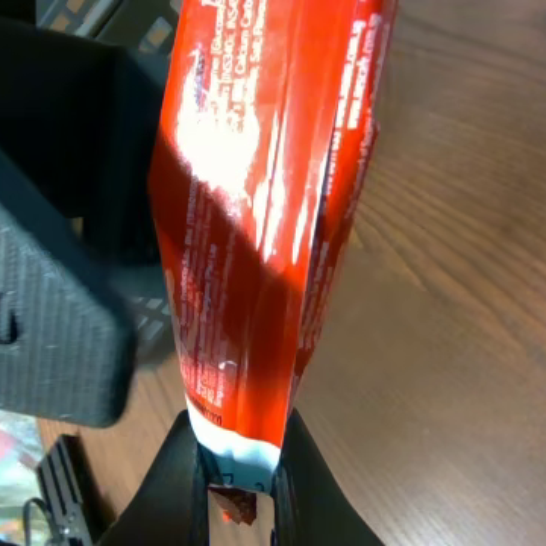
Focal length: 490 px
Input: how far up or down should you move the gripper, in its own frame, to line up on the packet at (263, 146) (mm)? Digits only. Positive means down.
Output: -59
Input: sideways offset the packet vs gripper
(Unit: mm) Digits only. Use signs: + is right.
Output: 4
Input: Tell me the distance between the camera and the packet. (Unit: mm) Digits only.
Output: 63
